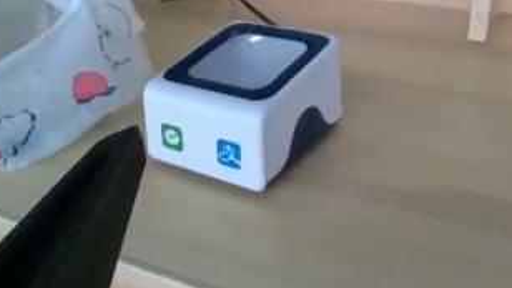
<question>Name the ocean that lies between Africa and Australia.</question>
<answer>The Indian Ocean lies between Africa and Australia.</answer>
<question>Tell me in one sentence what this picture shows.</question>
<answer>The picture shows a white code scanner on a wooden surface beside a pale printed bag-like item, with a dark gripper finger in the foreground.</answer>
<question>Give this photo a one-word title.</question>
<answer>Scanner</answer>
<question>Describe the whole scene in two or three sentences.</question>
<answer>A white, box-shaped payment scanner with a black-framed window on top sits on a light wooden surface, with a green and a blue logo on its front. To its left is a pale, bag-like item printed with cartoon drawings and a red patch. A dark, tapered gripper finger reaches in from the lower left.</answer>
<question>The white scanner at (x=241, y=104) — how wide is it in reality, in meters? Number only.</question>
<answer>0.136</answer>
